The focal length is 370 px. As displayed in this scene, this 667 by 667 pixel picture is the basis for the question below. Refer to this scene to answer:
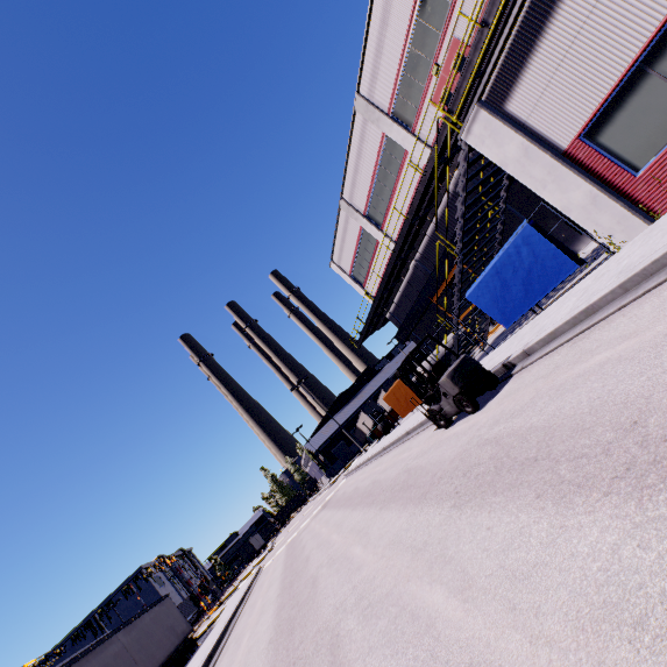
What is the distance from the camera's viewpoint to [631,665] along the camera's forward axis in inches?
64.6

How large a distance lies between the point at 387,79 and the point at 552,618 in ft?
76.8

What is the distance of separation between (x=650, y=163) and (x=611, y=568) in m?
8.83

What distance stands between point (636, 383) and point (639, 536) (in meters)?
2.01

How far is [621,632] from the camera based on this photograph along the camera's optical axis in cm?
180

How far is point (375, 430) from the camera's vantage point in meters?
38.4

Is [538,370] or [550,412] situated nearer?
[550,412]

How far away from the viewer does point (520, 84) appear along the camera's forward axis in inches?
329

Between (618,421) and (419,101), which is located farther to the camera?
(419,101)

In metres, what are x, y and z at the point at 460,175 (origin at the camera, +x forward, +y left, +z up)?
(11.12, -3.85, 4.76)

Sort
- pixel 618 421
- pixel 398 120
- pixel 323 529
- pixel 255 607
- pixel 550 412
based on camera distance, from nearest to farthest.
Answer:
pixel 618 421
pixel 550 412
pixel 255 607
pixel 323 529
pixel 398 120

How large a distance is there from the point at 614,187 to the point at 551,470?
7.76 m

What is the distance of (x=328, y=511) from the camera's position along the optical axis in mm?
22503

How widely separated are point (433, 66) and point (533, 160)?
39.5 feet

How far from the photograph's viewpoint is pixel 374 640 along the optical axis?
4.02 metres

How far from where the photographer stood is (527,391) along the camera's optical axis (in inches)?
262

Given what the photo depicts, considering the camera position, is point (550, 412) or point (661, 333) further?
point (550, 412)

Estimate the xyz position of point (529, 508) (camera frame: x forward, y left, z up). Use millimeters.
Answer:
(3468, -1886, -1676)

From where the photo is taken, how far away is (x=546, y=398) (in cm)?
550

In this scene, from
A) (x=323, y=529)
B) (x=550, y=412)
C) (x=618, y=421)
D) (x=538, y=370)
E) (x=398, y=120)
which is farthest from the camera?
(x=398, y=120)

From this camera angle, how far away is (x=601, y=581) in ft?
7.00

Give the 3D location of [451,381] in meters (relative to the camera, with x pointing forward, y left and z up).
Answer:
(9.01, -2.91, -1.18)

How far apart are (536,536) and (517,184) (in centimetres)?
1907
